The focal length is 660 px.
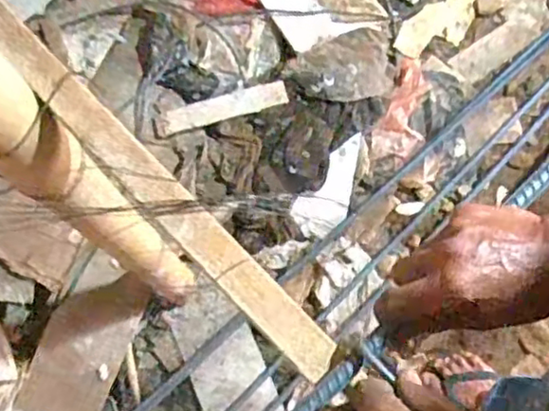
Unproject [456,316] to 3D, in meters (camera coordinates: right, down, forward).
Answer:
(0.128, 0.078, 0.454)

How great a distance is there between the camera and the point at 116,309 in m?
1.31

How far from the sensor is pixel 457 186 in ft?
4.39

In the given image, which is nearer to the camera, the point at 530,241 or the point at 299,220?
the point at 530,241

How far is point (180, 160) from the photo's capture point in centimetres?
130.2

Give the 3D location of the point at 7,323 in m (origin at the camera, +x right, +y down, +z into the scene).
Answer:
(-0.507, 0.224, 1.248)

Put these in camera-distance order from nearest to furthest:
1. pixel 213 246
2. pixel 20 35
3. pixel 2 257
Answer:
pixel 213 246, pixel 20 35, pixel 2 257

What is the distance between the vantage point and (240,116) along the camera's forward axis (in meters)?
1.31

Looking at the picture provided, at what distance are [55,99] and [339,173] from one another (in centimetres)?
84.8

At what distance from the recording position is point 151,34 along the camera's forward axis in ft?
4.27

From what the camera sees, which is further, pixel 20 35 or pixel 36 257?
pixel 36 257

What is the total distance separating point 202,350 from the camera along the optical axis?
1.31 meters

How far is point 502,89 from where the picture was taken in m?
1.37

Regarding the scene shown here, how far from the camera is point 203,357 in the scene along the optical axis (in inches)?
51.45

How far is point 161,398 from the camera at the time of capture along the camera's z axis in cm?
129.7

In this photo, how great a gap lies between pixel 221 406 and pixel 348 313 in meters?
0.31

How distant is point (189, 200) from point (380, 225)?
2.883ft

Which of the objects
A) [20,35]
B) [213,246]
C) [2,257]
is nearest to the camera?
[213,246]

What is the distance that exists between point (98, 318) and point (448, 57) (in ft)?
3.00

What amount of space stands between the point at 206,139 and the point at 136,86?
19.3cm

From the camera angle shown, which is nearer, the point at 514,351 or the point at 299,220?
the point at 514,351

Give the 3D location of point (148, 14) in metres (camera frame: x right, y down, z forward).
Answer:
(-0.260, -0.394, 1.375)

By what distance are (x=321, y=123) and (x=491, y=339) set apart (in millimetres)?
872
